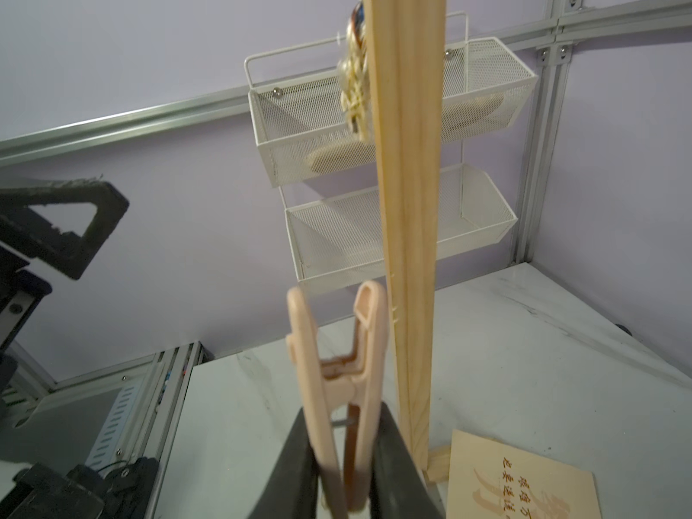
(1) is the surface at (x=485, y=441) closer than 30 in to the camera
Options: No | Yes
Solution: Yes
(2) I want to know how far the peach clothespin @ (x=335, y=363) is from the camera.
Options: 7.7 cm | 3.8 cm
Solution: 7.7 cm
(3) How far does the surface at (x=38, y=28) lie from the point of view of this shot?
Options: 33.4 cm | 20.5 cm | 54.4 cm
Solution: 33.4 cm
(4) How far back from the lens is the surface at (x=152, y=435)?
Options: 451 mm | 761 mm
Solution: 451 mm
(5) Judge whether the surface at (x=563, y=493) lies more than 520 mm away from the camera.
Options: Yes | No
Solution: No
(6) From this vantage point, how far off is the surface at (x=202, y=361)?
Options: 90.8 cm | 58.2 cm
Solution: 58.2 cm
